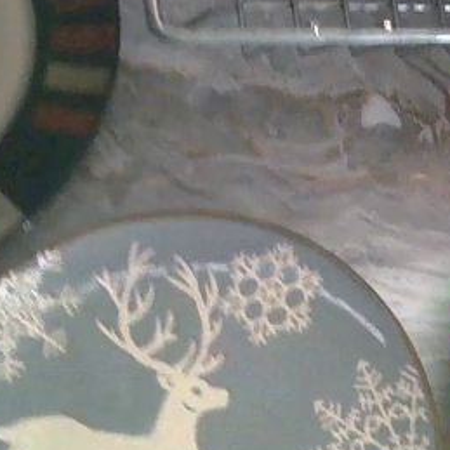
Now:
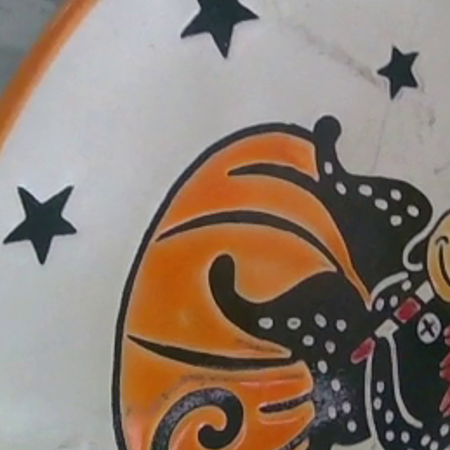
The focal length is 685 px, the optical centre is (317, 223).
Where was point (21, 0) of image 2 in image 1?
out of view
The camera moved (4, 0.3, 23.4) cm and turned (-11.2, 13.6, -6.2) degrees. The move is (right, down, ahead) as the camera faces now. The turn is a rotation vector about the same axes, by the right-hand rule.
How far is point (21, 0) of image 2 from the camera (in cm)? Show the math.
In image 1: out of view, so can't triangulate
Depth: about 11.4 cm
